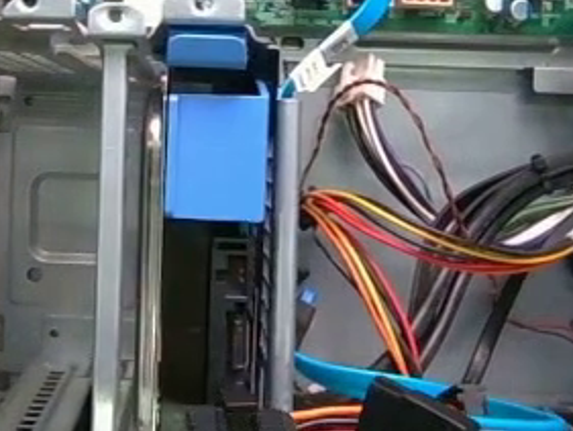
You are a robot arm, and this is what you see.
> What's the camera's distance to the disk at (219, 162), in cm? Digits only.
16.9
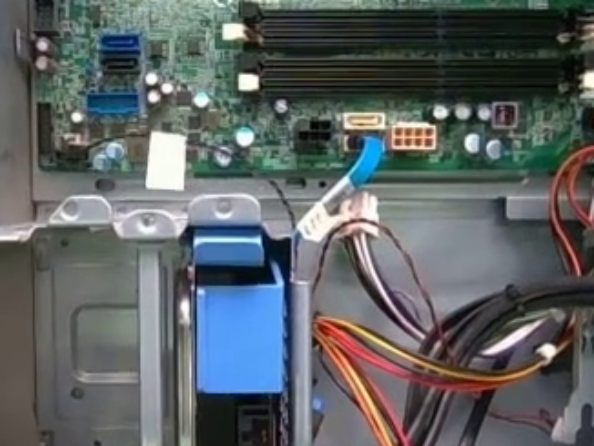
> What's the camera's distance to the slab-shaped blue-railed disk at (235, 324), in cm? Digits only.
17.3
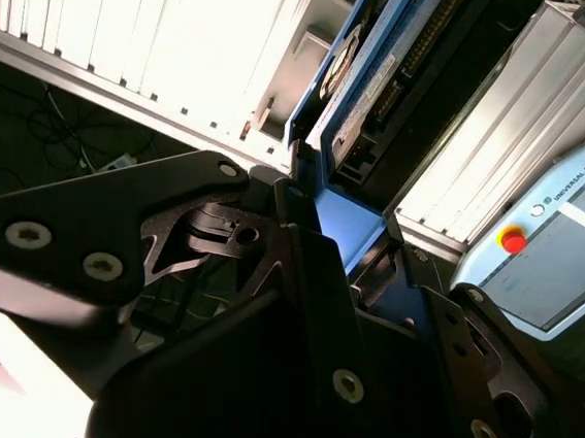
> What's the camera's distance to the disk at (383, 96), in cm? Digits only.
12.3
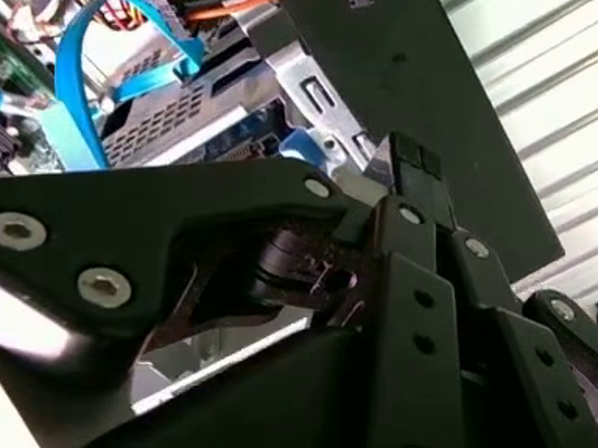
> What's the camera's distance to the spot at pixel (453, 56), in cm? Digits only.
16.8
